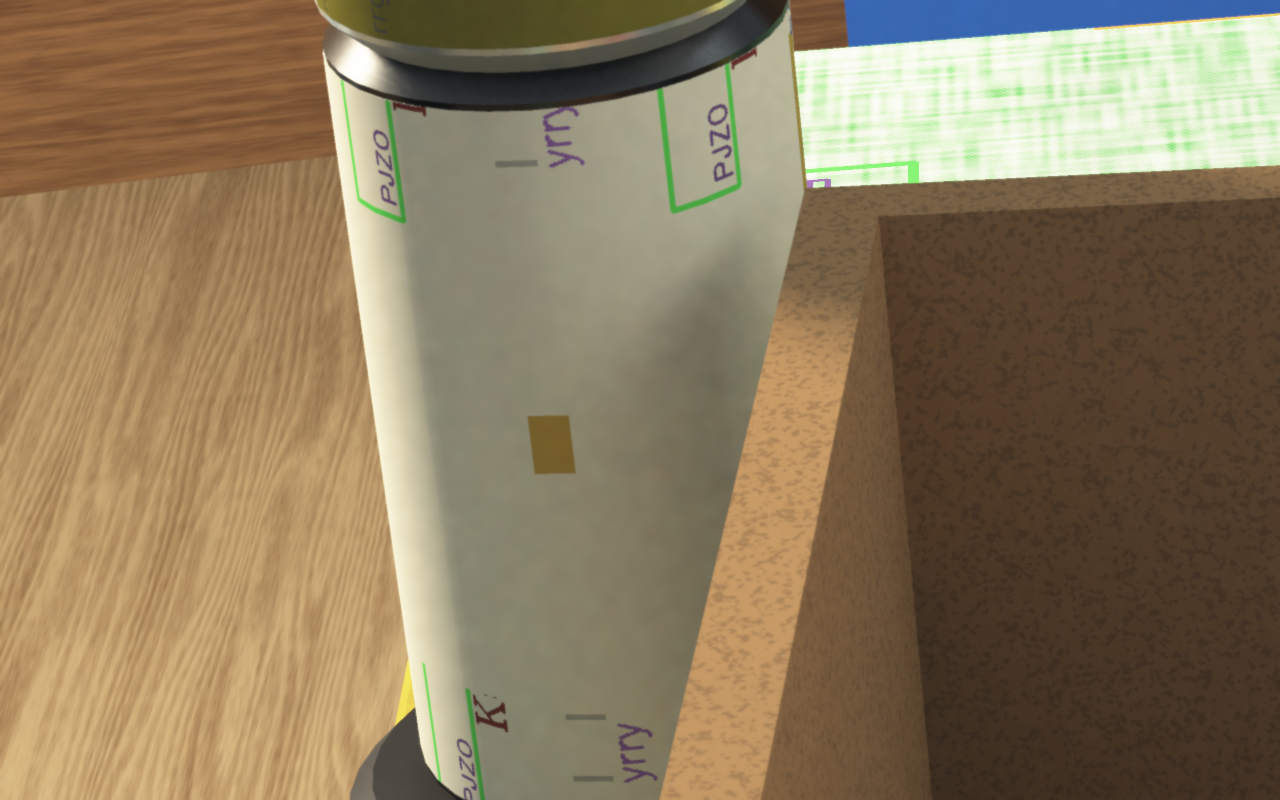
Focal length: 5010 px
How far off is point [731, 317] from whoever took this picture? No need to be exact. 0.7 m
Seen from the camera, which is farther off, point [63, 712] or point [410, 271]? point [63, 712]
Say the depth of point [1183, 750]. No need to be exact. 0.7 m
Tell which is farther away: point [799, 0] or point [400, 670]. point [799, 0]
